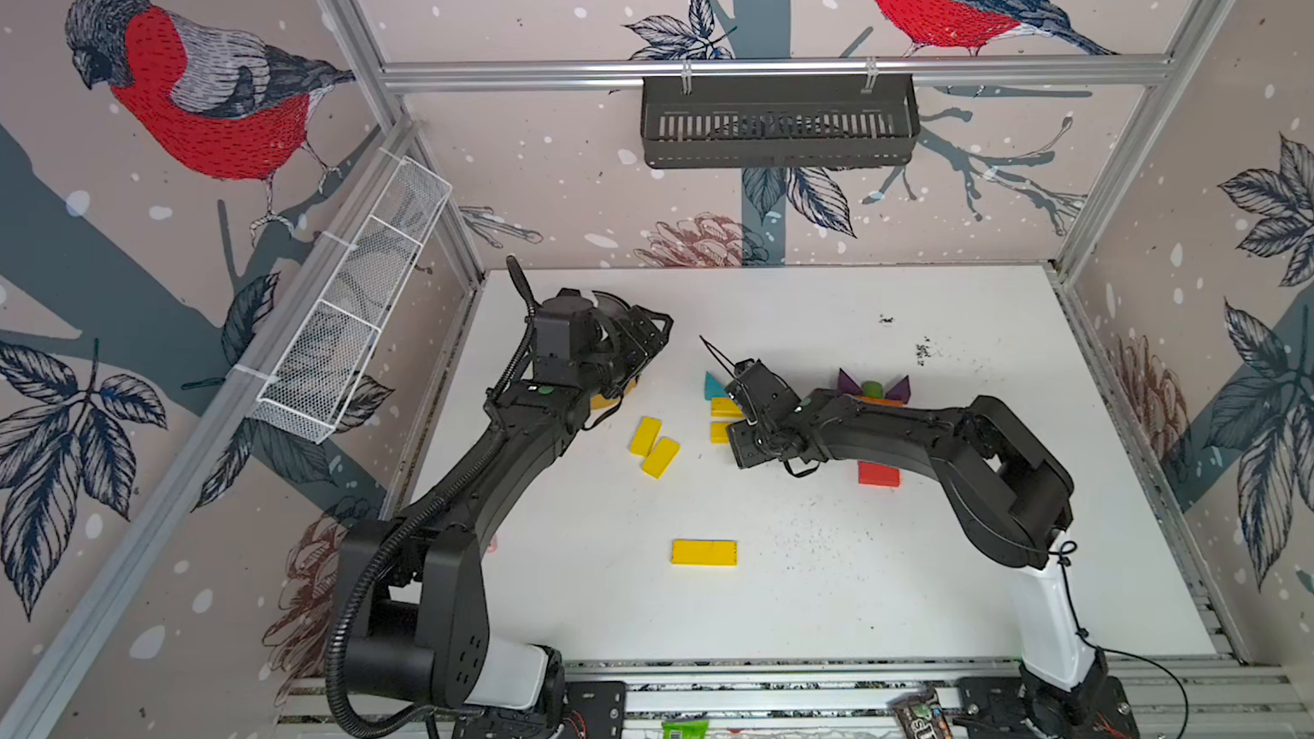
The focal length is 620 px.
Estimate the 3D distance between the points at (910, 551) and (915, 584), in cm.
4.5
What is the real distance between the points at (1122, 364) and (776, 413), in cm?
71.0
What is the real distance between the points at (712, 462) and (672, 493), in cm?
7.7
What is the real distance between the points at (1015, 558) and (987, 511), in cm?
5.2
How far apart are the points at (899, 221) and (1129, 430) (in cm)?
53.6
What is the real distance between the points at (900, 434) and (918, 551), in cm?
36.2
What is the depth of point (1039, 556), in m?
0.537
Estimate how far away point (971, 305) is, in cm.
119.3
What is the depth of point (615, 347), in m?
0.796
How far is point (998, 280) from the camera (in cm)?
121.6
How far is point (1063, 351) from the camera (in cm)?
110.9
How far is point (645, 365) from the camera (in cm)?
79.2
